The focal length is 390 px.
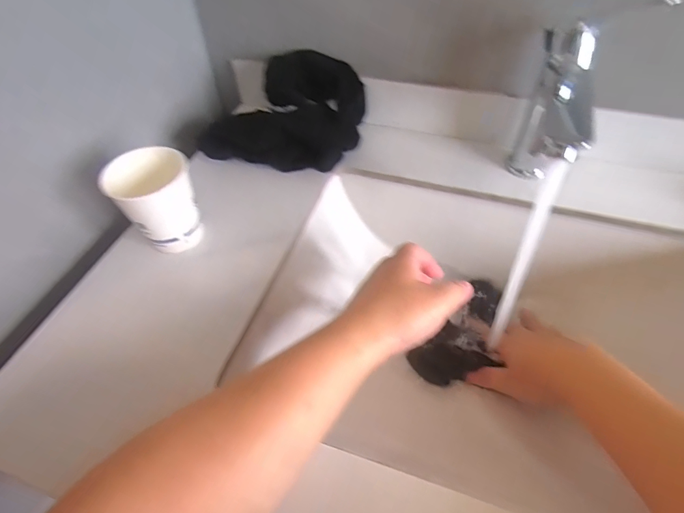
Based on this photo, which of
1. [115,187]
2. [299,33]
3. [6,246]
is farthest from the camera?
[299,33]

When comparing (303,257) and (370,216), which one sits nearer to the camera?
(303,257)

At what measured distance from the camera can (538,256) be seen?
1.753 feet

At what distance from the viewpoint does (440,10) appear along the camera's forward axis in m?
0.68

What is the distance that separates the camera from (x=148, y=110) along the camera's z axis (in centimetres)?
48.2

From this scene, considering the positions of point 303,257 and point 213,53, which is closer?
point 303,257

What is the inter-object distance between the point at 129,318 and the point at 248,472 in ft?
0.75

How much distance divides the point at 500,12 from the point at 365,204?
1.567 ft

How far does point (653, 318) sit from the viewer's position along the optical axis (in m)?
0.46

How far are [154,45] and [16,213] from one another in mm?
236

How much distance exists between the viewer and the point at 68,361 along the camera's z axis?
0.35 m

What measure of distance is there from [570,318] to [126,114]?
606 mm

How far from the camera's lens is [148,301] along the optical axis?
396mm

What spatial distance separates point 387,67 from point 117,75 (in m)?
0.44

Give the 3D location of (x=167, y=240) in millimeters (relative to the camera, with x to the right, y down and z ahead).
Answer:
(-170, -16, 386)

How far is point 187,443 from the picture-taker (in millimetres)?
230

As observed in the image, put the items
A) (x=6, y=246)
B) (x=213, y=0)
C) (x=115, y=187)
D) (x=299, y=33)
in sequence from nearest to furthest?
(x=115, y=187), (x=6, y=246), (x=213, y=0), (x=299, y=33)

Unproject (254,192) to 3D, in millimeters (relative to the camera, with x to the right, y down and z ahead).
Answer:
(-102, -75, 462)

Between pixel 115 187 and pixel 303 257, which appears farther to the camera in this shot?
pixel 303 257

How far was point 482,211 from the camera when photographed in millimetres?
504

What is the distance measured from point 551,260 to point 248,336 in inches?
16.09

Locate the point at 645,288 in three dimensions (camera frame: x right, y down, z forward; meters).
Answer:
(0.360, 0.038, 0.468)

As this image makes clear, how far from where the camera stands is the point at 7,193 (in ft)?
1.22
